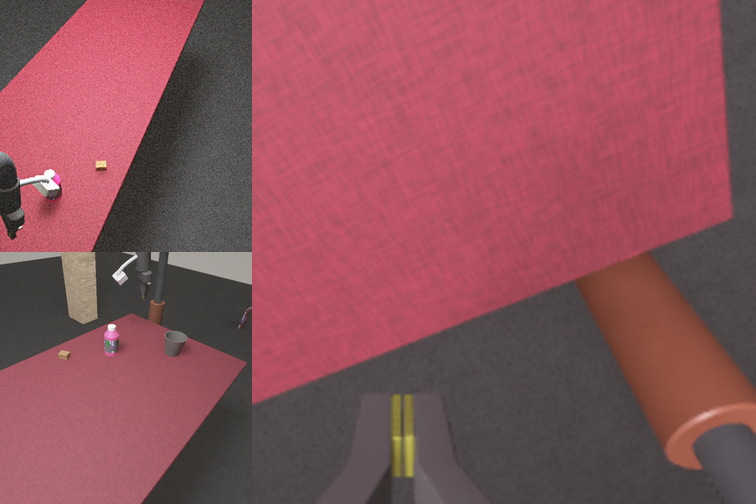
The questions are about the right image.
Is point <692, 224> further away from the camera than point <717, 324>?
nope
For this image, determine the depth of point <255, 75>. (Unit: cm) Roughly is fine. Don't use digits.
twenty-two centimetres
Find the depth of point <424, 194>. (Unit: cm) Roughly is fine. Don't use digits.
twenty-eight centimetres
